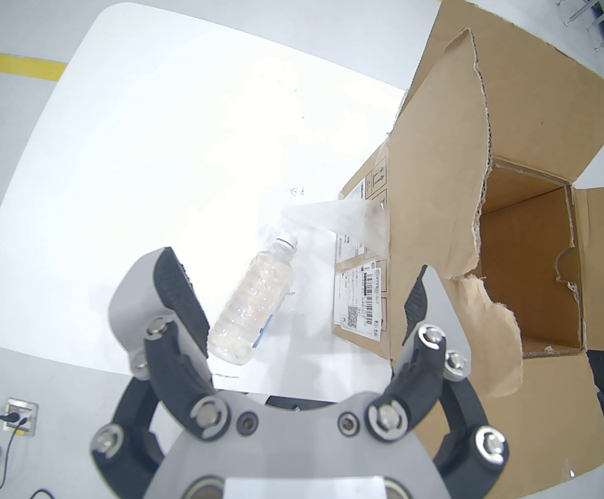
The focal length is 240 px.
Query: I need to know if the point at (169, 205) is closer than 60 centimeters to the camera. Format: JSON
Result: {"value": true}
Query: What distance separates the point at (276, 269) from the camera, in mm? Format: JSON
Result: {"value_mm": 334}
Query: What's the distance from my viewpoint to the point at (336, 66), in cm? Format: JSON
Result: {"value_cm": 45.4}
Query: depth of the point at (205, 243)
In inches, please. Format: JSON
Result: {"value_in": 13.7}
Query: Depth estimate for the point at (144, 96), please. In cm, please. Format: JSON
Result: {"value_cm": 36.2}
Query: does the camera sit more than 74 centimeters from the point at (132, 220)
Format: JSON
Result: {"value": false}
